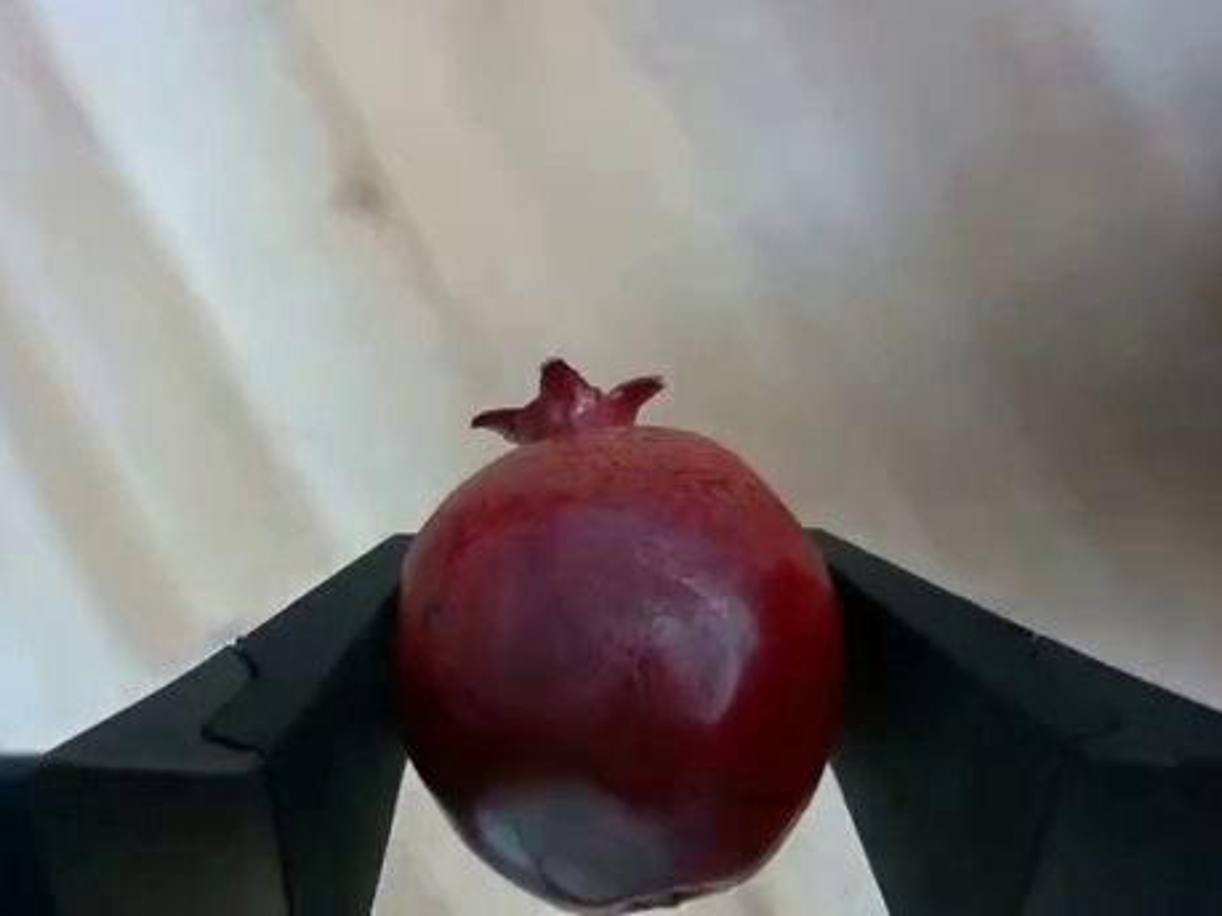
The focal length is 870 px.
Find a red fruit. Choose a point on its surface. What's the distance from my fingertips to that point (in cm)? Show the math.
Where the fingertips would meet: at (624, 578), depth ≈ 10.9 cm
Red fruit: at (618, 619), depth ≈ 7.4 cm
Forward = object depth − fingertip depth = 7.4 − 10.9 = -3.5 cm
Right of the fingertips ≈ -0.4 cm
Down from the fingertips ≈ -0.2 cm
Distance = √(forward² + right² + down²) = √((-3.5)² + (-0.4)² + (-0.2)²) = 3.5 cm
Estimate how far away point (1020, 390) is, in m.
0.10
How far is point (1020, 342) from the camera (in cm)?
10.4
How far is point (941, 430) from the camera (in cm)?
11.0
